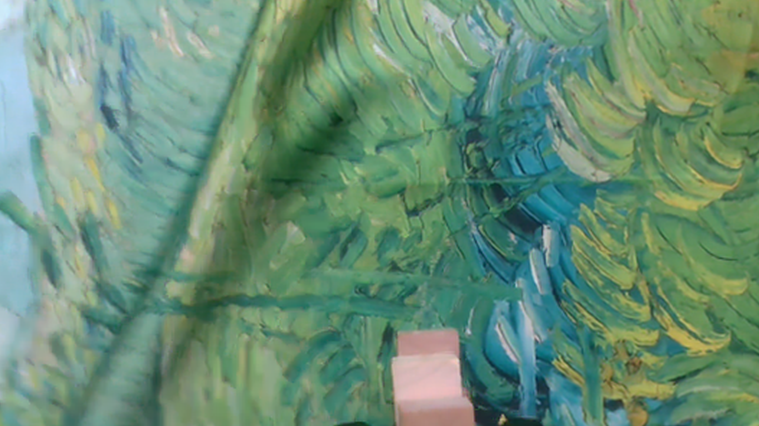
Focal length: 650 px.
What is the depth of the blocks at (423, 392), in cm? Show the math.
Actual size ≈ 3.1 cm
Opposite edges: (393, 395), (465, 390)
Size in pixels = √((465 - 393)² + (395 - 390)²) = 72 px
Distance = focal length × actual size / size in pixels = 650 × 3.1 / 72 = 28.0 cm
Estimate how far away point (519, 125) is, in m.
0.359
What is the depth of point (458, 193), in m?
0.353
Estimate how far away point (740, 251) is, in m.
0.363
